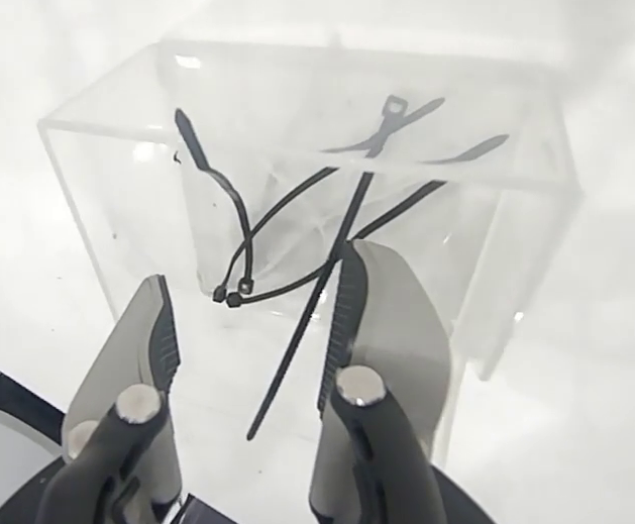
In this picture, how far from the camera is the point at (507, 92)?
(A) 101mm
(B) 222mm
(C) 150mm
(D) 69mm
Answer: A
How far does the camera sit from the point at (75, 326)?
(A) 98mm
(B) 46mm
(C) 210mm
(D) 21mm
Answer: C
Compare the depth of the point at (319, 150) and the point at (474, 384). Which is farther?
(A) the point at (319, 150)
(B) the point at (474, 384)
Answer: B
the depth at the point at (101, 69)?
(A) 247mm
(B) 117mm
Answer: B
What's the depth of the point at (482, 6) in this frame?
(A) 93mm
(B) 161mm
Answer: A
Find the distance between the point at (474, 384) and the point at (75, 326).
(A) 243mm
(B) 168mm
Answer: B
